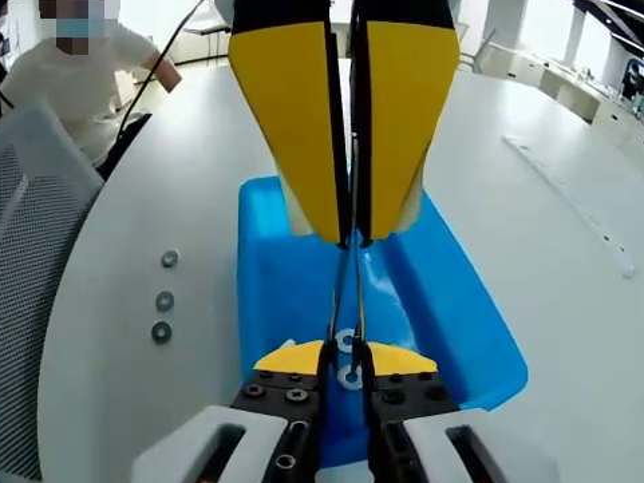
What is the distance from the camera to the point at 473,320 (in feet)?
0.43

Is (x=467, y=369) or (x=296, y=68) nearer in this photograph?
(x=296, y=68)

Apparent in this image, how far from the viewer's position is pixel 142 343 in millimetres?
154

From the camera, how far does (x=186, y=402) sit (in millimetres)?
133

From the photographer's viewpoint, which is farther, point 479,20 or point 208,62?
point 208,62

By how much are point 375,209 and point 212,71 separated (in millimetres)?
722

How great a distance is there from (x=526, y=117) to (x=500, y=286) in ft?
1.71

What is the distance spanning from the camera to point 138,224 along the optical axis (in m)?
0.23

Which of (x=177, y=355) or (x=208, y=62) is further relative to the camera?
(x=208, y=62)

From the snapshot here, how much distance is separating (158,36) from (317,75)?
4.51 metres

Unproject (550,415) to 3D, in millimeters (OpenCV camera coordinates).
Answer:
(146, 123, 114)

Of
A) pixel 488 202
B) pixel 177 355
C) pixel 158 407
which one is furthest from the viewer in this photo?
pixel 488 202

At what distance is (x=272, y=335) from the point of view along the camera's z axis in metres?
0.16

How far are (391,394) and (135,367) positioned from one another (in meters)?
0.16

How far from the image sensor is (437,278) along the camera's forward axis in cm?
16.6

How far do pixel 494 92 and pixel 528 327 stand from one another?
66.8cm

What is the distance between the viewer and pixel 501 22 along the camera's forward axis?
238.8 cm

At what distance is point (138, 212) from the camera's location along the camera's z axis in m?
0.24

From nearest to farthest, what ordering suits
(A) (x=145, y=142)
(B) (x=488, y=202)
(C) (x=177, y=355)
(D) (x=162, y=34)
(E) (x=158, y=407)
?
(E) (x=158, y=407) < (C) (x=177, y=355) < (B) (x=488, y=202) < (A) (x=145, y=142) < (D) (x=162, y=34)

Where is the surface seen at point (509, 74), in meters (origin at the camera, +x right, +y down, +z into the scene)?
(2.232, -1.991, 2.409)

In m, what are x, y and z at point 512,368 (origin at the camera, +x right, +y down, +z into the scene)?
(0.086, 0.063, 0.101)

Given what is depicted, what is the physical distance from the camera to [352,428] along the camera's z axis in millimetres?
126

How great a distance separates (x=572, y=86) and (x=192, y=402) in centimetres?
342.4
